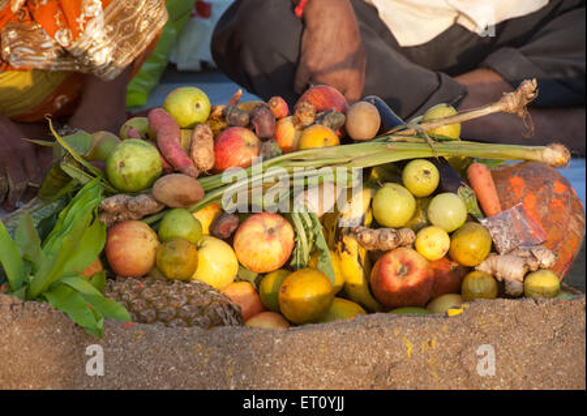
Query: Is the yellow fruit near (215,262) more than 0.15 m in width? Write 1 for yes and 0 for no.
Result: 0
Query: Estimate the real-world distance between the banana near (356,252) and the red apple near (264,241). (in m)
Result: around 0.1 m
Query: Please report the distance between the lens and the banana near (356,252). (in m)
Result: around 1.3 m
